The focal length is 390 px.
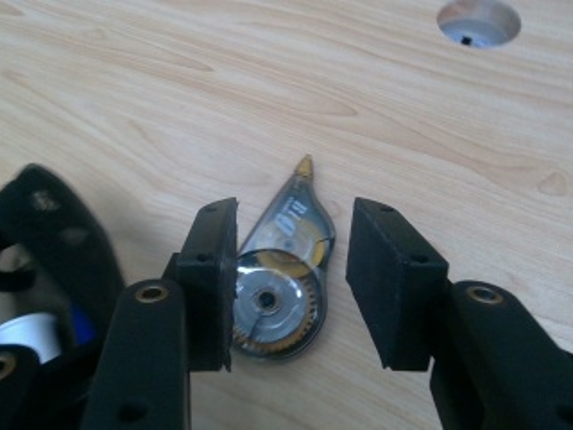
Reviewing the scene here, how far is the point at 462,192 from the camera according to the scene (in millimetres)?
203

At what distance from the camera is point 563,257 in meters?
0.186

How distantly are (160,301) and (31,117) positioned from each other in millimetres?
236

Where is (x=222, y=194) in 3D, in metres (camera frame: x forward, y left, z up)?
(0.207, 0.034, 0.011)

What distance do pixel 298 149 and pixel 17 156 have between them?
0.562ft

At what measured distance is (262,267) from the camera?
0.568ft

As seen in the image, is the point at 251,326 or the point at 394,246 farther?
the point at 251,326

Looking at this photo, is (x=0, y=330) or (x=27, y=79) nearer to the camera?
(x=0, y=330)

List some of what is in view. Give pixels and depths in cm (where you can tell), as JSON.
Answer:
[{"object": "pouch", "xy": [51, 230], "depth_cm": 12.4}, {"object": "clear correction-tape dispenser", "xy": [282, 269]}, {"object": "wooden table", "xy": [99, 81], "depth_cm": 25.1}]

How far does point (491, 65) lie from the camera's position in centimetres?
24.2

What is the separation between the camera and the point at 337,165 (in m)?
0.213

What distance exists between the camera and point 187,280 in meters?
0.076

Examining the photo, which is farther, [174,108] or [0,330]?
[174,108]

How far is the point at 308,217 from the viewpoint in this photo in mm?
183

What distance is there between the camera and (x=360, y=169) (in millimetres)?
211

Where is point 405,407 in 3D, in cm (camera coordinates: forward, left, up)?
(15.9, -4.7, -7.7)

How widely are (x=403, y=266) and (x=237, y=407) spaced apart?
0.117m

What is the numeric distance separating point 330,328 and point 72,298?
113 mm
